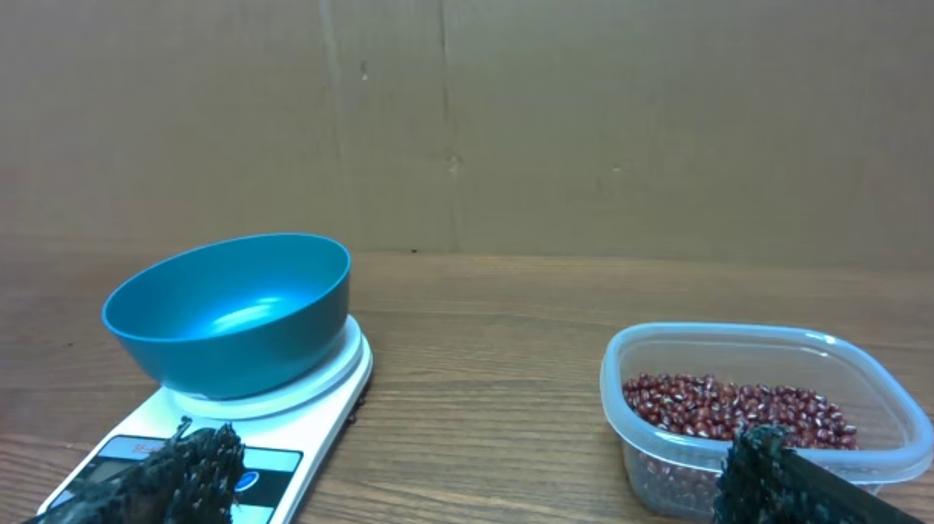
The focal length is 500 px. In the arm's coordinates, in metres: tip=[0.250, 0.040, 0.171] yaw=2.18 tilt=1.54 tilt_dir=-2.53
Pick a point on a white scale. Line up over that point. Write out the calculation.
White scale: at (287, 422)
Going straight down, the gripper lands: below the image
Error right in the image ~ -0.144 m
Error up in the image ~ 0.190 m
Image right, in the arm's axes = (cos(yaw), sin(yaw)) = (cos(2.18), sin(2.18)) = (-0.572, 0.820)
Image up, in the arm's axes = (-sin(yaw), cos(yaw)) = (-0.820, -0.572)
Move = error right * image right + error up * image up = -0.144 * (-0.572, 0.820) + 0.190 * (-0.820, -0.572) = (-0.073, -0.227) m
Goal = tip + move = (0.250, 0.040) + (-0.073, -0.227) = (0.177, -0.187) m
Length of the move = sqrt((-0.073)**2 + (-0.227)**2) = 0.238 m
Already lined up (within 0.02 m)? 0.238 >= 0.02, so no
